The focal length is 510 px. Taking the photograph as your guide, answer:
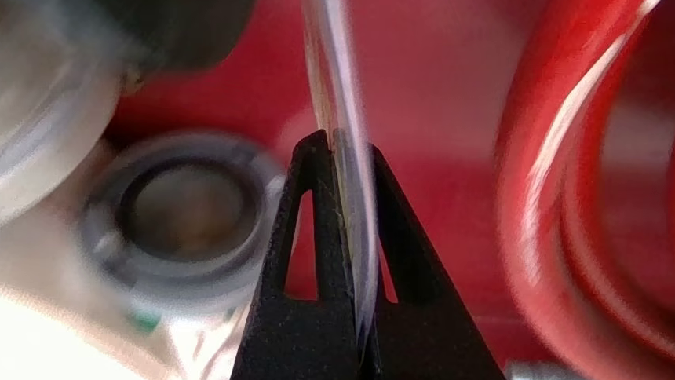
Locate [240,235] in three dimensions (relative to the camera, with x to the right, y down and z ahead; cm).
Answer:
(-4.7, 2.2, 24.3)

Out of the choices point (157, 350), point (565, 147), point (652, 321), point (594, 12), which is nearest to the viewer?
point (594, 12)

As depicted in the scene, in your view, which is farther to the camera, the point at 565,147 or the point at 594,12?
the point at 565,147

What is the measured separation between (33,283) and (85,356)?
76mm

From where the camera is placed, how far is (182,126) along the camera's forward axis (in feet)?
0.927

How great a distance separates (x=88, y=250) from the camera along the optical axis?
8.84 inches

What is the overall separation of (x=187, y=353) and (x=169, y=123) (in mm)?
135

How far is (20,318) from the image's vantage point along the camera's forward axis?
0.226 metres

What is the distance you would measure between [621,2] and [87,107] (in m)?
0.149

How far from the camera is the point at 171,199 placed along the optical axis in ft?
0.826

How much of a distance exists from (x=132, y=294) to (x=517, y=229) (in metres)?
0.160

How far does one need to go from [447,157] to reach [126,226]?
0.174m

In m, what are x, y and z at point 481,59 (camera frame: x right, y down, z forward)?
(0.064, -0.059, 0.231)

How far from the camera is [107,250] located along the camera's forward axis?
224mm

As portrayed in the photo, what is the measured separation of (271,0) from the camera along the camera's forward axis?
0.215 meters

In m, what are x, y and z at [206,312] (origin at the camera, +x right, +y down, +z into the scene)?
(-0.060, 0.055, 0.229)

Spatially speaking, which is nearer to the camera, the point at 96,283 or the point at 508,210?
the point at 508,210

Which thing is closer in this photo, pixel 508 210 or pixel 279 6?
pixel 508 210

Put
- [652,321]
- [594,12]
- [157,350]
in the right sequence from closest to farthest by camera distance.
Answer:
[594,12] < [652,321] < [157,350]

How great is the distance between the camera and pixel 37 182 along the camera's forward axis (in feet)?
0.494

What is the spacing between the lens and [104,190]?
0.796 ft

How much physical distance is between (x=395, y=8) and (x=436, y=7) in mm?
16

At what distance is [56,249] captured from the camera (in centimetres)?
22.4
